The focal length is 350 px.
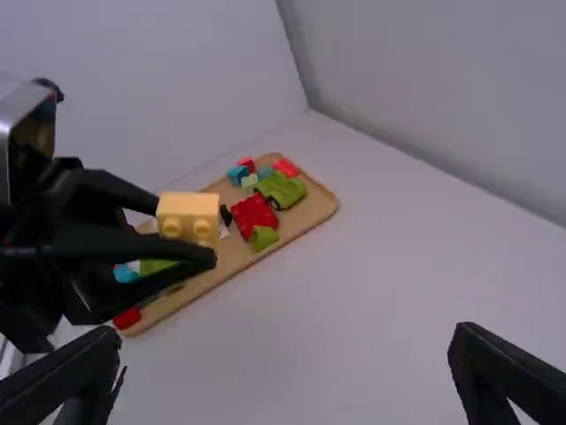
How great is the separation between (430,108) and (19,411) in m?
0.567

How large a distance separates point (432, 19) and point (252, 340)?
0.458m

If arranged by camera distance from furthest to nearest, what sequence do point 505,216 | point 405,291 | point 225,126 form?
point 225,126
point 505,216
point 405,291

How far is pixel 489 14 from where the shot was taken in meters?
0.368

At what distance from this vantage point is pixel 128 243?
0.175 metres

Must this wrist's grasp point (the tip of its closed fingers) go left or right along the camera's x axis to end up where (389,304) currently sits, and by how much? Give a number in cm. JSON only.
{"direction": "right", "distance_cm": 11.7}

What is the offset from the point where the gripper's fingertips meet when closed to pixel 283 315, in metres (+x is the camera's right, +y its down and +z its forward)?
(-0.002, 0.086, 0.329)

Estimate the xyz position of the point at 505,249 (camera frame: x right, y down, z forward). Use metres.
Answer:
(0.252, 0.037, 0.392)

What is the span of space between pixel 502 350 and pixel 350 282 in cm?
36.0

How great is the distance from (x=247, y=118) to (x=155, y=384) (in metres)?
0.599

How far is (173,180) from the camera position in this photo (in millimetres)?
813

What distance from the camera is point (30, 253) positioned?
0.521ft

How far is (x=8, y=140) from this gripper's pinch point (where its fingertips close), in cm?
13.4

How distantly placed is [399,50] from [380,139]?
19.8 centimetres

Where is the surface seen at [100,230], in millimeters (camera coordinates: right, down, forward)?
(-93, 7, 175)

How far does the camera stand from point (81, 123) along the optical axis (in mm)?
683

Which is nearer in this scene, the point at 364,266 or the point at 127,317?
the point at 364,266

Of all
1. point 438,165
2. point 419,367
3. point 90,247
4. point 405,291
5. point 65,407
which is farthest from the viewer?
point 438,165

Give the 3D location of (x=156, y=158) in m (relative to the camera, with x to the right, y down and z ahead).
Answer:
(-0.284, -0.131, 0.774)

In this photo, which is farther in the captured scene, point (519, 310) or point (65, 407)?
point (519, 310)

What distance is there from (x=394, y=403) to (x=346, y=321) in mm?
98

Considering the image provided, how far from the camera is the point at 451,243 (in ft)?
1.387

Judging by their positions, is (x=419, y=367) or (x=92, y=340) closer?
(x=92, y=340)

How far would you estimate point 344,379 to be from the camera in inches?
13.45

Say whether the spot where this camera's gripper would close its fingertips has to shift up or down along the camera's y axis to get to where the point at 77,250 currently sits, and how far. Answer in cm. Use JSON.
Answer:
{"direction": "up", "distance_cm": 1.9}

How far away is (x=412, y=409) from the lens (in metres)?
0.302

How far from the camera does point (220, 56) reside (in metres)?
0.732
